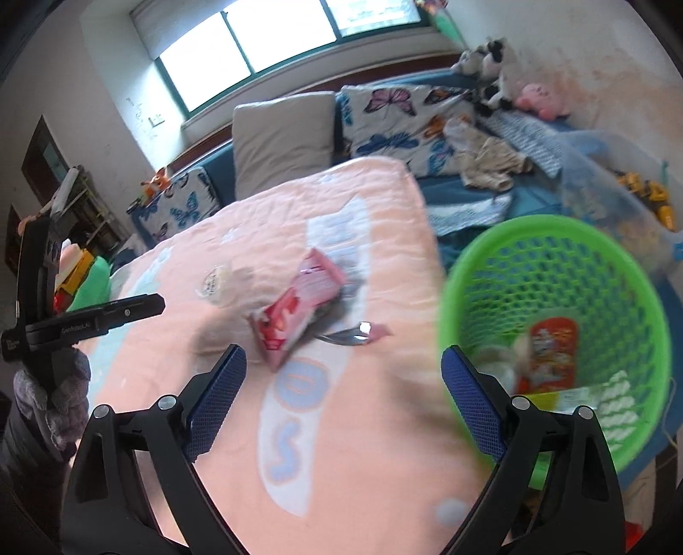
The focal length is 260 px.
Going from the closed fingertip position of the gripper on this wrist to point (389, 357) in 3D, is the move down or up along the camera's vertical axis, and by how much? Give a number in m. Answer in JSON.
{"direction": "down", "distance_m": 0.032}

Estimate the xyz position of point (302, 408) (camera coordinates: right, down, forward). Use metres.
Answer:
(-0.036, 0.116, 0.208)

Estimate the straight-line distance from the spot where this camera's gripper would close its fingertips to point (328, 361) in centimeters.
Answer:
11.1

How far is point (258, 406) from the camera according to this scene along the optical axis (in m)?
0.221

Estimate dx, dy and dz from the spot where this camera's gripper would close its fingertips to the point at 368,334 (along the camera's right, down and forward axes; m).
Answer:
(0.021, 0.016, 0.104)

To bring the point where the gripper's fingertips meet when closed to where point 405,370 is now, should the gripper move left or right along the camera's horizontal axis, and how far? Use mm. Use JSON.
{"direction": "right", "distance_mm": 48}

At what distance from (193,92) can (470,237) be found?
2246 mm

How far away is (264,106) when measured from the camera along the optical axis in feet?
3.197

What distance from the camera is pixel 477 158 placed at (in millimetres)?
787

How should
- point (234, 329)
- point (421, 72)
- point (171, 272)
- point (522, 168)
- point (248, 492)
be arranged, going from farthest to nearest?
point (421, 72), point (522, 168), point (171, 272), point (234, 329), point (248, 492)

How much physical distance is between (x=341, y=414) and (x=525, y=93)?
3.745 feet

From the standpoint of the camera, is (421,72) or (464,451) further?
(421,72)

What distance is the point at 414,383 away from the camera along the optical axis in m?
0.187

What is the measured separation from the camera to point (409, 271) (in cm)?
26.5

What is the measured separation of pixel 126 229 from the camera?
1528 millimetres

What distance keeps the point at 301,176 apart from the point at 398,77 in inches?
28.32

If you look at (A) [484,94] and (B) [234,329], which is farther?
(A) [484,94]

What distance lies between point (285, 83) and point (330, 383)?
191.0 centimetres

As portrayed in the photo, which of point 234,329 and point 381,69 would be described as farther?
point 381,69

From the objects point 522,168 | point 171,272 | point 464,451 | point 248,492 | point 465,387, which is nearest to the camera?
point 465,387

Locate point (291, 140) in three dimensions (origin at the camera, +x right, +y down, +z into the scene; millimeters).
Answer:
(-224, -581, 1009)

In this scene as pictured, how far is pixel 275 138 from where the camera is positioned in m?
1.011

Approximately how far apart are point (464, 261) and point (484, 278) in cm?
5.0

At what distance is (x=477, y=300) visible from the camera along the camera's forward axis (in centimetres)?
27.1

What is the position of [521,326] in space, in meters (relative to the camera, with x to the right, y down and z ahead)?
(0.283, 0.081, 0.345)

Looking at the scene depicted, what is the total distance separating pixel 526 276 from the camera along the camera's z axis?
275 millimetres

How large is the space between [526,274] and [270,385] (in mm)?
322
